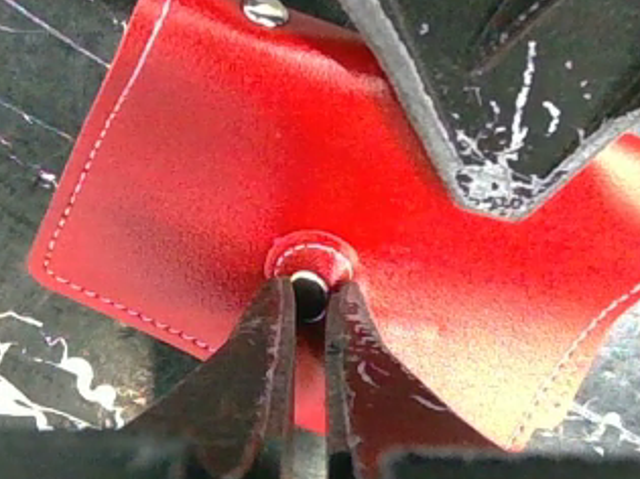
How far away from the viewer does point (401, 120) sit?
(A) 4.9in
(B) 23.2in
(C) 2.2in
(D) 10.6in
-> A
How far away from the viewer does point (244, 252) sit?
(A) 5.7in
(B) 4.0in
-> A
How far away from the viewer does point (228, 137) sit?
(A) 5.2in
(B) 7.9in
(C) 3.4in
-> A
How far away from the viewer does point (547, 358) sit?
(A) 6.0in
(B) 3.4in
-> A
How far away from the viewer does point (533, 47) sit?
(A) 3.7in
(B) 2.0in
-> A
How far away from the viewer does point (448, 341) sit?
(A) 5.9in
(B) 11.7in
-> A
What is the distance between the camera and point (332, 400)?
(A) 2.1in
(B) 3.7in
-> B
